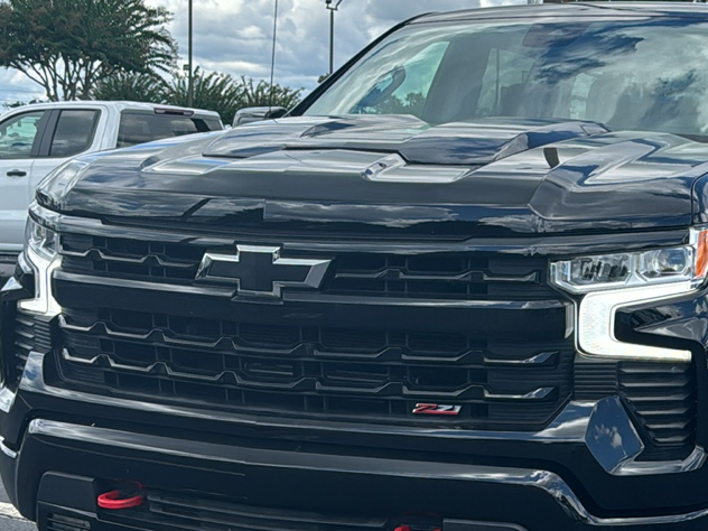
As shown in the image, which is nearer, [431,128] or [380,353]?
[380,353]

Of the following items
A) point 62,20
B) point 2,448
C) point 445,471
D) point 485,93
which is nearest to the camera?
point 445,471

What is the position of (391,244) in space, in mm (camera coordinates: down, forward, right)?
(-48, 3362, 88)

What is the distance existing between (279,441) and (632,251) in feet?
3.12

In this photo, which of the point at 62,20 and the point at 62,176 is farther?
the point at 62,20

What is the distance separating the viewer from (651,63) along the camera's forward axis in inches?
191

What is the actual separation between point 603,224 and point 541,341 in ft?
1.03

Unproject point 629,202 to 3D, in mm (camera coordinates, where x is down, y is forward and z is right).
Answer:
(-151, 3362, 649)

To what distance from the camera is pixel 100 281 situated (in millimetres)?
3784

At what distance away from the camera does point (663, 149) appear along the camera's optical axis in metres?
4.00

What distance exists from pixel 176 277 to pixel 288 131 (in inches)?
38.8

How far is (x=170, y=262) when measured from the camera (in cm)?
366

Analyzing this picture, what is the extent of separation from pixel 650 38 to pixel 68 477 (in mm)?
2531

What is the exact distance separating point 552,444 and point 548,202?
567 millimetres

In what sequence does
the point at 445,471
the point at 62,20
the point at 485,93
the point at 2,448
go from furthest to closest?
the point at 62,20 > the point at 485,93 > the point at 2,448 > the point at 445,471

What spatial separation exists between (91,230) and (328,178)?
26.6 inches

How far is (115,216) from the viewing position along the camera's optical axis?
3.80 m

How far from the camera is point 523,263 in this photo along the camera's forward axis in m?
3.29

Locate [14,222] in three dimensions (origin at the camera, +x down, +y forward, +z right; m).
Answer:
(-0.42, 14.75, -3.30)

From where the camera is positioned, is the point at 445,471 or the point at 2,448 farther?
the point at 2,448

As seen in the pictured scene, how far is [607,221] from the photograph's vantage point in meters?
3.33

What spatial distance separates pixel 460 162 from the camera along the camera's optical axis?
12.0ft

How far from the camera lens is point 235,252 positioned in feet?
11.6
